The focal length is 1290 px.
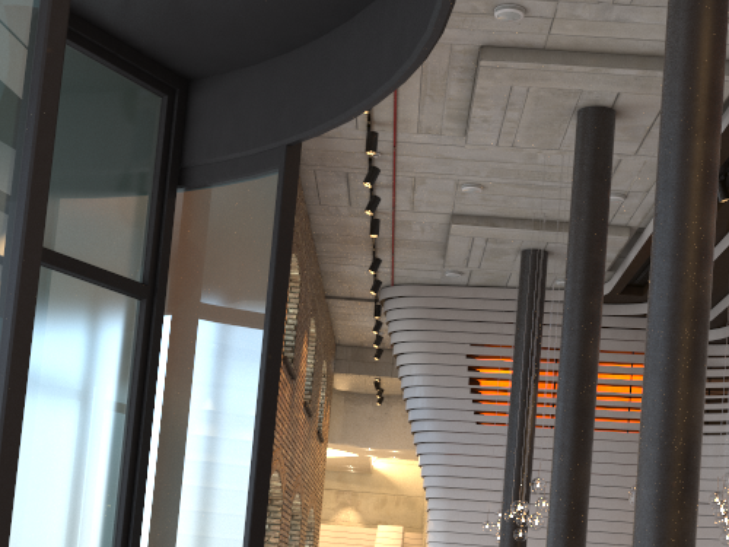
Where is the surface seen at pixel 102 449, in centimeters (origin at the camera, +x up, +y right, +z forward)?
(-52, -77, 372)

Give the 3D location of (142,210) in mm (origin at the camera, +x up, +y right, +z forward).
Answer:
(188, -677, 3946)

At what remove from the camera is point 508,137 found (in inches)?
550

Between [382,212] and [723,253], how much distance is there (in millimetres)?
4416

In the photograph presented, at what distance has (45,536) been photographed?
3498 mm

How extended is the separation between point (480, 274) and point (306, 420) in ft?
11.7

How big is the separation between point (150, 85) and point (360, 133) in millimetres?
10675

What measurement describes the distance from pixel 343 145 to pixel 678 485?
319 inches

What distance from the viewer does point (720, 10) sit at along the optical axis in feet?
27.7

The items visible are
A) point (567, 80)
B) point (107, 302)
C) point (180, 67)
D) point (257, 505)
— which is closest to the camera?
point (257, 505)

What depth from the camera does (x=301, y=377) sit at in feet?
61.4

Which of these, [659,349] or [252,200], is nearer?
[252,200]

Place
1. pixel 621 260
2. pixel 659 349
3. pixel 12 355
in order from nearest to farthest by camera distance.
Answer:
pixel 12 355 → pixel 659 349 → pixel 621 260

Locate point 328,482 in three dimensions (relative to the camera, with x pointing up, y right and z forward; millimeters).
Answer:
(-6735, -1146, 41219)

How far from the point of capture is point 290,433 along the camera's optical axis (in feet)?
57.9

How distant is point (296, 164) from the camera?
3.80 meters

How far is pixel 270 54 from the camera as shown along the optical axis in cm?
388

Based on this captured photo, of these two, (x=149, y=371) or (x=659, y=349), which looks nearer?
(x=149, y=371)

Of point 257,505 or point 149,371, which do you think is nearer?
point 257,505

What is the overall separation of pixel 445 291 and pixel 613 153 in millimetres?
8428

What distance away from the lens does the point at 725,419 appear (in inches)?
773

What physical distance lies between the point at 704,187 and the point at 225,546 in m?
5.32

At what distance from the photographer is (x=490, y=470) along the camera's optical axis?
20.6m
